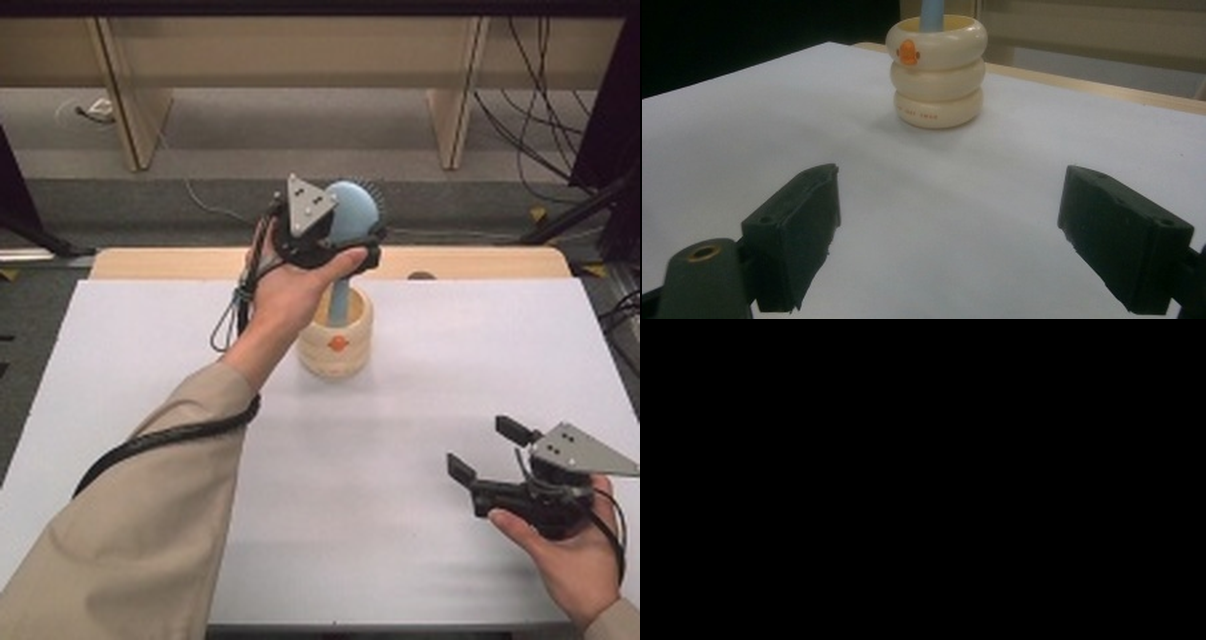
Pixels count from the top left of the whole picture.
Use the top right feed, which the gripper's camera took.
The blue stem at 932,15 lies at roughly 27 cm from the camera.
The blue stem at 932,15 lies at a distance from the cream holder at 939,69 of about 5 cm.
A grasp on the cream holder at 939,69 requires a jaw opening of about 10 cm.
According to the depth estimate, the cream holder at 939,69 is 28 cm from the camera.
